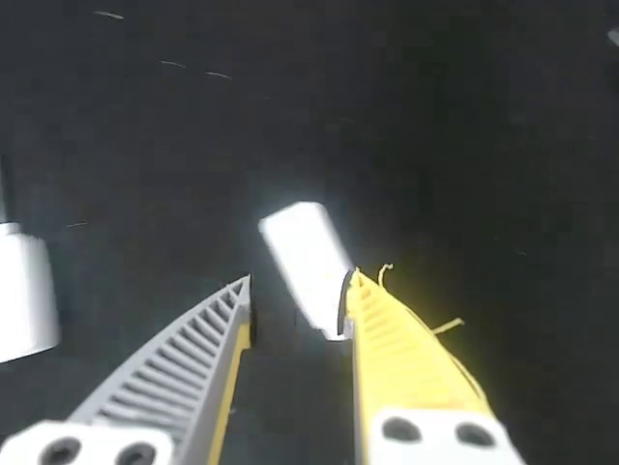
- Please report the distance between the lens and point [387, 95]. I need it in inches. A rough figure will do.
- about 8in
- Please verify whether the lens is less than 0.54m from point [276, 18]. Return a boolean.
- true
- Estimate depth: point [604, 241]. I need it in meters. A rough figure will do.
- about 0.20m
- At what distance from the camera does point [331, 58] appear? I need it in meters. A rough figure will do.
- about 0.21m
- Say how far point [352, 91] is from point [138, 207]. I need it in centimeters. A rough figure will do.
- about 11cm
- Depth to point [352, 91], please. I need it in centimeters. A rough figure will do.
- about 21cm
